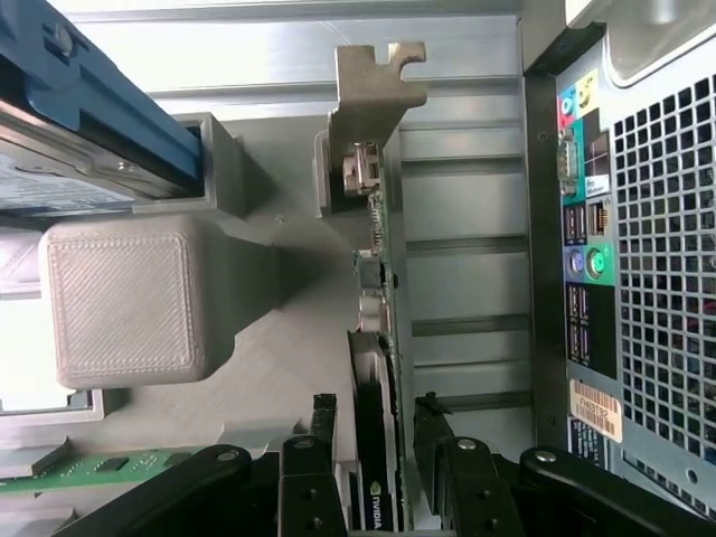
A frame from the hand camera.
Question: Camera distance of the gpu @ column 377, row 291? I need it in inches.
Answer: 5.5 inches

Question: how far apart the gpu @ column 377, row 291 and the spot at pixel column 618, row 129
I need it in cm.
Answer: 10.9 centimetres

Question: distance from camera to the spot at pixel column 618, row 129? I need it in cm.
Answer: 16.0 centimetres

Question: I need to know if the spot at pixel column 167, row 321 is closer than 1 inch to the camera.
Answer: Nope

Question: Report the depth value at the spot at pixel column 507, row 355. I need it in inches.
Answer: 8.7 inches

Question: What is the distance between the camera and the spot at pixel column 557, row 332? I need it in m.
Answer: 0.205 metres

